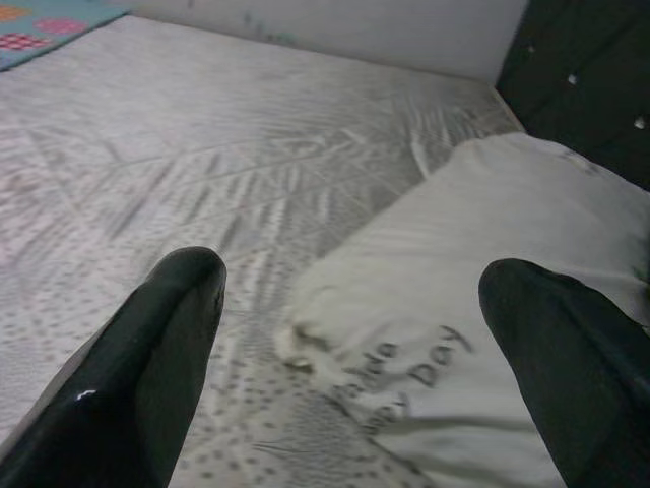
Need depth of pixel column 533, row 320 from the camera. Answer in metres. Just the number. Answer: 0.083
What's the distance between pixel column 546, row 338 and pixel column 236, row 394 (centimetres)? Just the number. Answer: 38.4
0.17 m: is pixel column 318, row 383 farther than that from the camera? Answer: yes
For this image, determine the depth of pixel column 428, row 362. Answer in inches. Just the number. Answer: 14.1
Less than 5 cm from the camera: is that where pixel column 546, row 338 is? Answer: no
